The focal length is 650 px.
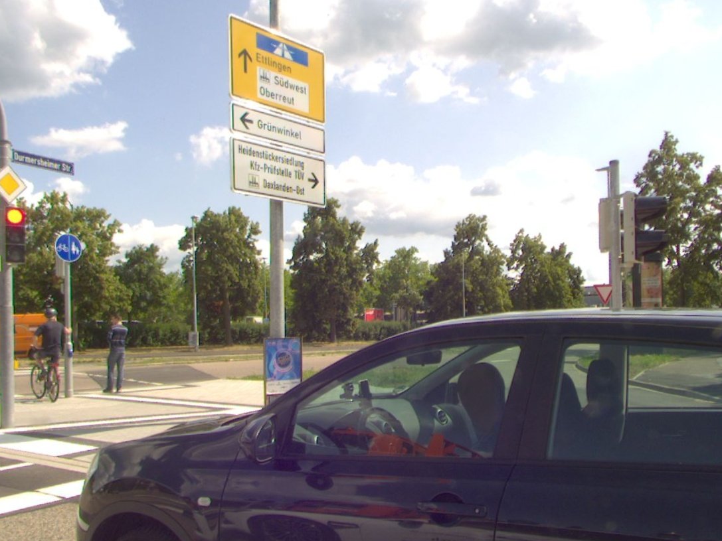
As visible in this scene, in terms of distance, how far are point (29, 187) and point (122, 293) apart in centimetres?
3430

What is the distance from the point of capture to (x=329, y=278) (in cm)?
5072

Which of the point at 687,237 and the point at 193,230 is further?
the point at 193,230

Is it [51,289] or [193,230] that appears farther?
[193,230]

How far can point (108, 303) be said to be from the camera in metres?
42.0

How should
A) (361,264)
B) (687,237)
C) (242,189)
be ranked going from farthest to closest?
1. (361,264)
2. (687,237)
3. (242,189)

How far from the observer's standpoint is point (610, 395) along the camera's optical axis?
2.81 m

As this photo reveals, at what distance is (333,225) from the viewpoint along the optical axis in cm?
5276

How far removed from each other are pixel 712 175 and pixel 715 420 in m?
35.6

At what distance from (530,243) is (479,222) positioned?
31.2ft

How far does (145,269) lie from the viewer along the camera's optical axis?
47.5 metres

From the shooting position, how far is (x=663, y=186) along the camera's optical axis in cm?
3636

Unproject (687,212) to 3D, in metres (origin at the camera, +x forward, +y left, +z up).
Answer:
(34.99, -17.44, 2.96)

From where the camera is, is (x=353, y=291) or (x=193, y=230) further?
(x=353, y=291)

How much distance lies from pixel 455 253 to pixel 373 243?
1641cm

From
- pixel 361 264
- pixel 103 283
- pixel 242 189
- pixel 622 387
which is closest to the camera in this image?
pixel 622 387

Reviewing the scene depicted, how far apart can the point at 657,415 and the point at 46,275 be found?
40.6 metres

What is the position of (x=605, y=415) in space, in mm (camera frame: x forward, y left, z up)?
(2786, -1063, -607)

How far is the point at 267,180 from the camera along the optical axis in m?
10.3

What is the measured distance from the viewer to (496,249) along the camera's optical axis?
68.2 m

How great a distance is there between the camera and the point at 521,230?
75.3 m

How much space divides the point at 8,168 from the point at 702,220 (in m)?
32.3

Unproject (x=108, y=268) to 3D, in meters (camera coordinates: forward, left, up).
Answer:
(40.01, 15.36, 0.09)
